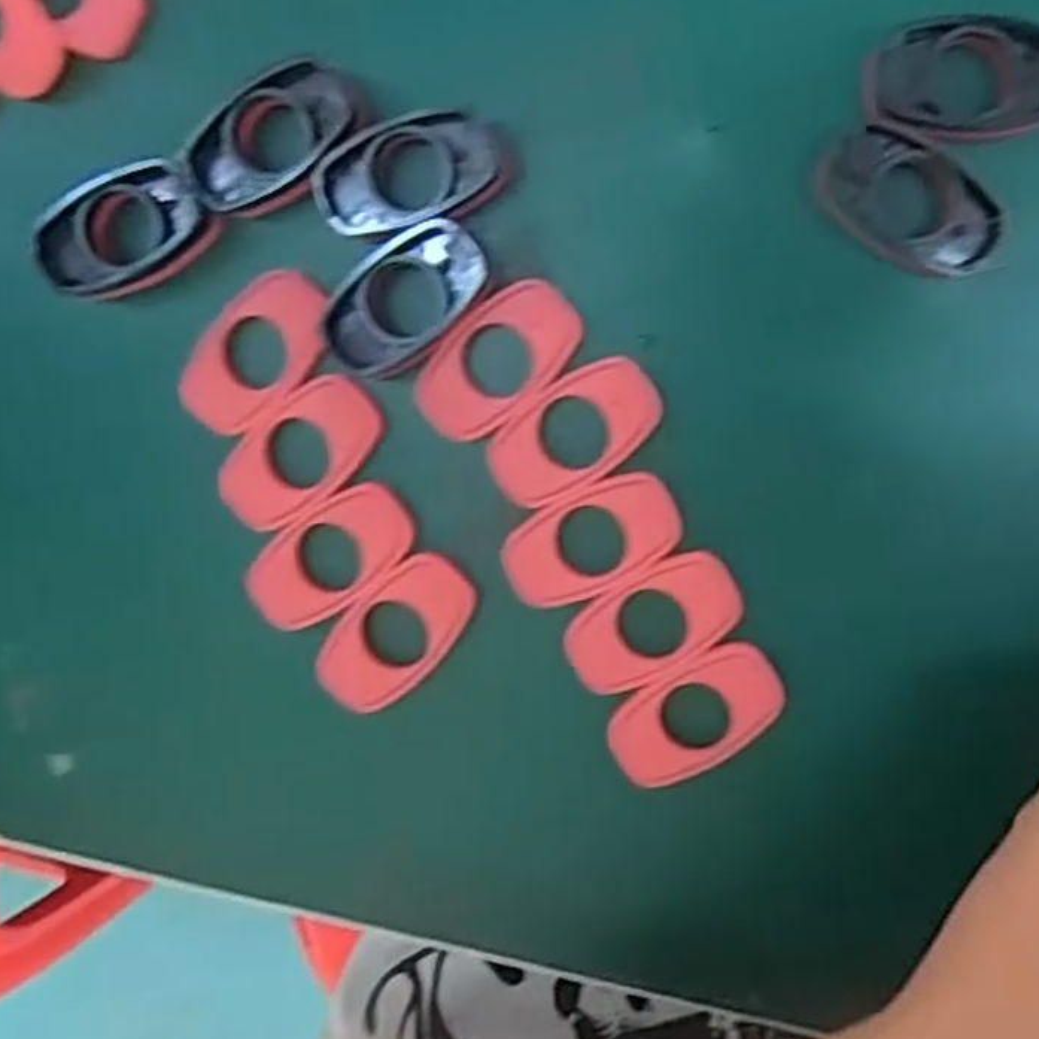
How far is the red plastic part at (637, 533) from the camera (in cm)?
18.4
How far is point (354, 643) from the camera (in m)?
0.19
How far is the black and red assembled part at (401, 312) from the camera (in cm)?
18.1
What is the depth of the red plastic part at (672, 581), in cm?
18.4
